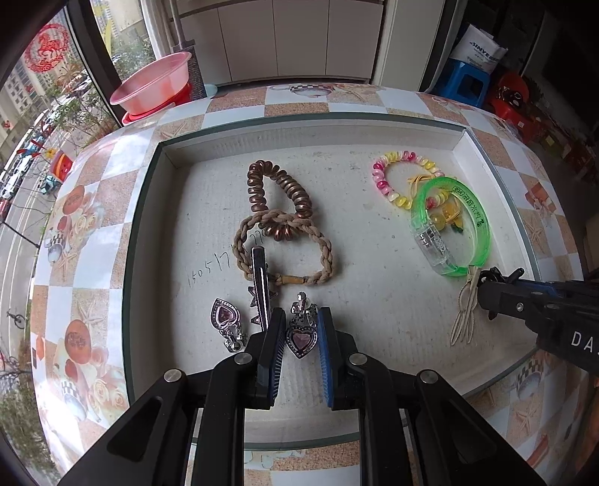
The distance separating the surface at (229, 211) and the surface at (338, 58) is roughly 1415mm.
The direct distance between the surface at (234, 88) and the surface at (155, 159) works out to 1457mm.
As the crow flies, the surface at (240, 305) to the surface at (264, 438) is 81mm.
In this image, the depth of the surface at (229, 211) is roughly 160mm.
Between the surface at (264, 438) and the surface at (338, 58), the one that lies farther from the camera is the surface at (338, 58).
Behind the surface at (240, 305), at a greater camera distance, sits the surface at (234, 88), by 1021mm.
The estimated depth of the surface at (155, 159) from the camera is 146mm.
